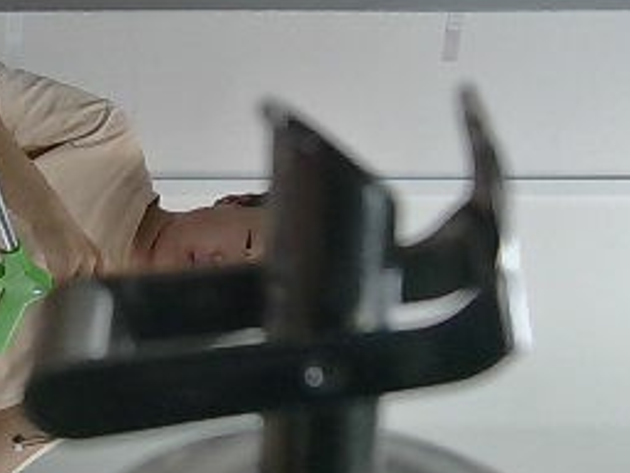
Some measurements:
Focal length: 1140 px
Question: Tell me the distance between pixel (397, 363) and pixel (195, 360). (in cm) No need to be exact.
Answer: approximately 3 centimetres

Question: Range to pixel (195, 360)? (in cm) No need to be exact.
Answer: approximately 19 centimetres

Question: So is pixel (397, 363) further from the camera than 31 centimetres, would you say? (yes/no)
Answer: no

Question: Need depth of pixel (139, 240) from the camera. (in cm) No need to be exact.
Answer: approximately 158 centimetres

